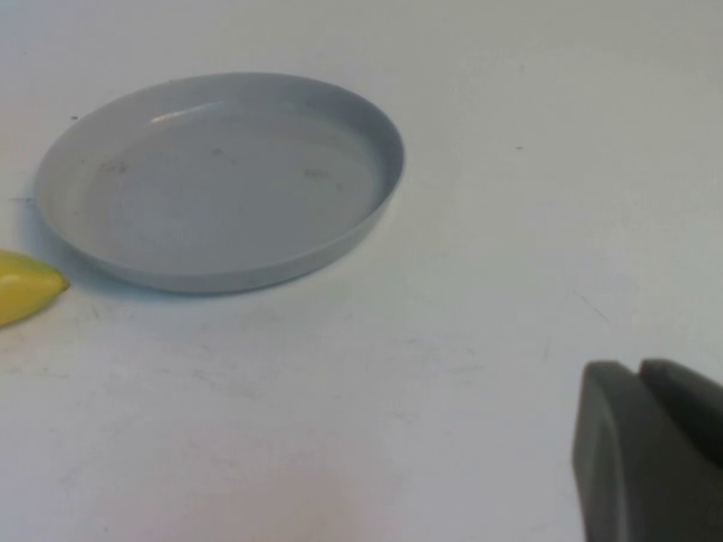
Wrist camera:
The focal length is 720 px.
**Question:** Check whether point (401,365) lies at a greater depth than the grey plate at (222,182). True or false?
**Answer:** false

